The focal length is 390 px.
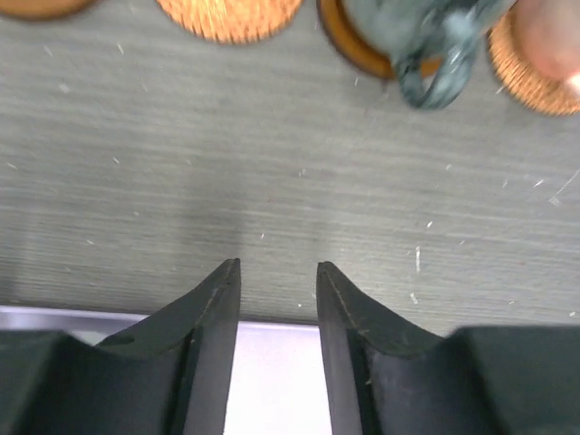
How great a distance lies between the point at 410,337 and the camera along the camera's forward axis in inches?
2.95

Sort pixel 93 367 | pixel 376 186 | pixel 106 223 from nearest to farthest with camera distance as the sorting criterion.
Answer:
pixel 93 367 → pixel 106 223 → pixel 376 186

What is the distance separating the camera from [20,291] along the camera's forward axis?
229 millimetres

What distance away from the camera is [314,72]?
0.257 m

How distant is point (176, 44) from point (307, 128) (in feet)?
0.325

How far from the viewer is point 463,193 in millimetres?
267

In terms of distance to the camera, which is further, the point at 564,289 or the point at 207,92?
the point at 564,289

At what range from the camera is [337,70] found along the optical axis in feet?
0.848

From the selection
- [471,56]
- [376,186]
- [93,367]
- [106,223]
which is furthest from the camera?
[376,186]

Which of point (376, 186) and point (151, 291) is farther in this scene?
point (376, 186)

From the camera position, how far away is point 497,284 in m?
0.269

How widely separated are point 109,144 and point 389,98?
18.4 cm

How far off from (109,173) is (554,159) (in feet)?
0.997

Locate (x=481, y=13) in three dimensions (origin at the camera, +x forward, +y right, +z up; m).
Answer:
(0.184, 0.090, 0.097)

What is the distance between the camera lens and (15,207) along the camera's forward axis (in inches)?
9.08

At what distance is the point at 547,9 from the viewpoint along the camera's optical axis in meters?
0.230

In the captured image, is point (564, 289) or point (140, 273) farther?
point (564, 289)

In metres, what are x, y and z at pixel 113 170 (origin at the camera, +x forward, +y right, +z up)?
(0.239, -0.110, 0.029)

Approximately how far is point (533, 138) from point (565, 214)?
0.059 m

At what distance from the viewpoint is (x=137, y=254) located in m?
0.239

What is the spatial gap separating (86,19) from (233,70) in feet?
0.316

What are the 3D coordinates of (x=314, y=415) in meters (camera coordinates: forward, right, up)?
(0.248, 0.016, -0.129)

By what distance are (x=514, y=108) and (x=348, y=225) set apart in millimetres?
146
